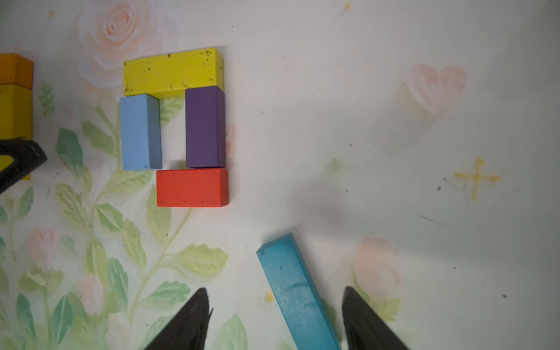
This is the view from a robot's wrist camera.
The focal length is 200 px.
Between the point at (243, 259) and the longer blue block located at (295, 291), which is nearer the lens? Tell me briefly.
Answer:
Looks like the longer blue block located at (295, 291).
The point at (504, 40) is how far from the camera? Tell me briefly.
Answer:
Estimated at 5 inches.
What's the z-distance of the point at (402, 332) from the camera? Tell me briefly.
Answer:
The point at (402, 332) sits about 6 inches away.
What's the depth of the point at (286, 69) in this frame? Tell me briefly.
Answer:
About 6 inches from the camera.
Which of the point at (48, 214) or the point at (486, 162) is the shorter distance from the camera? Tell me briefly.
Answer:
That's the point at (486, 162).
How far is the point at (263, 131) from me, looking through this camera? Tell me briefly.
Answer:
Estimated at 6 inches.
